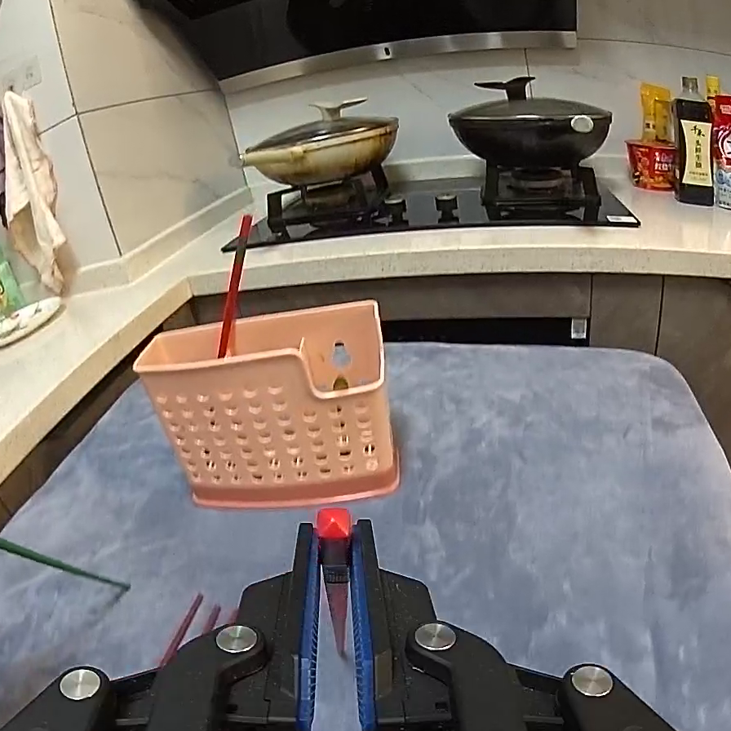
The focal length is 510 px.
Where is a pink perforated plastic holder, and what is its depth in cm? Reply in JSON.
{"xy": [285, 421], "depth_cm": 37.6}
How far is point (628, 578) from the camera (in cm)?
29.9
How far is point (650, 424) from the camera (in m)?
0.41
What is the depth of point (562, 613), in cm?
29.3
